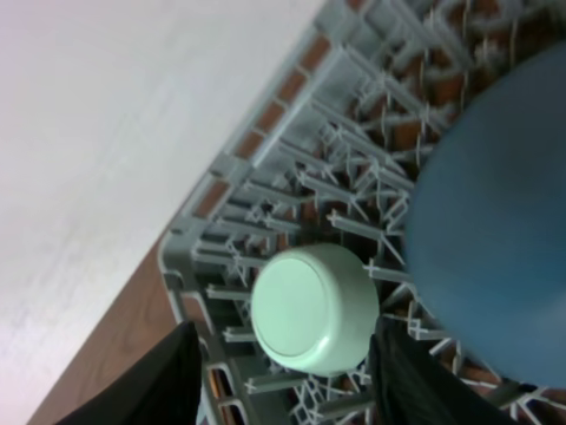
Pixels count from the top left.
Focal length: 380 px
The mint bowl seen at (x=311, y=307) lies at a distance from the point at (x=203, y=51) of about 35.0 centimeters.
In terms of distance to the camera, between the mint bowl seen at (x=311, y=307) and the point at (x=340, y=177) the larger belongs to the point at (x=340, y=177).
From the camera's viewpoint, the closer of the point at (x=363, y=162) and the point at (x=203, y=51) is the point at (x=363, y=162).
